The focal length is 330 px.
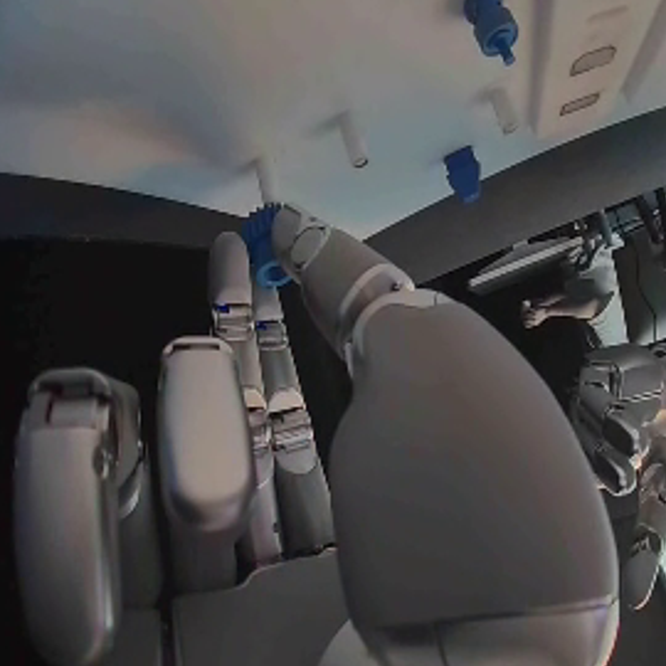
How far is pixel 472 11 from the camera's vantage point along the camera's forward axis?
8.4 centimetres

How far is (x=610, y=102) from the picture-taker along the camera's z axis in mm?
137

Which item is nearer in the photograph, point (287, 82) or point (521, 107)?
point (287, 82)

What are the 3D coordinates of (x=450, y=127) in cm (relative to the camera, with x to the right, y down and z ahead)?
(6.0, -8.6, 15.5)

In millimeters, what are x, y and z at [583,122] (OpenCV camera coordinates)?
(155, -109, 158)

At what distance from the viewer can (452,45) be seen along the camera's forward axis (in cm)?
10.1

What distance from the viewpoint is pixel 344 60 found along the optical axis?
99mm

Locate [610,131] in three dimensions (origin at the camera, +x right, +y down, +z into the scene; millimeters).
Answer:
(216, -132, 190)

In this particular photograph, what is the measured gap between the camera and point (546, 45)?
0.311 feet

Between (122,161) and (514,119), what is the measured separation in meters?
0.166

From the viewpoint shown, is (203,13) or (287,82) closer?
(203,13)

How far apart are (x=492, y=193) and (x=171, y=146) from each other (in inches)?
10.30

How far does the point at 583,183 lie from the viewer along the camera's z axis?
29.7 centimetres

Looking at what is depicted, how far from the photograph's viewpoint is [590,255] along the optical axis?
1192 millimetres

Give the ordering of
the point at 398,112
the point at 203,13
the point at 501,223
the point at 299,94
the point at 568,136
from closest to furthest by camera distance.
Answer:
the point at 203,13 < the point at 299,94 < the point at 398,112 < the point at 568,136 < the point at 501,223

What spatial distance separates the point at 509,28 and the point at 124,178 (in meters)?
0.141

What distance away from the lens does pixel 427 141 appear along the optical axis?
0.537ft

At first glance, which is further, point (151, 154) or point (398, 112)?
point (398, 112)

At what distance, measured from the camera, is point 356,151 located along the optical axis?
12.7 centimetres

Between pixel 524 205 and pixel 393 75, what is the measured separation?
29.1cm

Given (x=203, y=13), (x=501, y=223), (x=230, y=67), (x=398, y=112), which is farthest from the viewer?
(x=501, y=223)

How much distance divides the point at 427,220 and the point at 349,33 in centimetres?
22.1
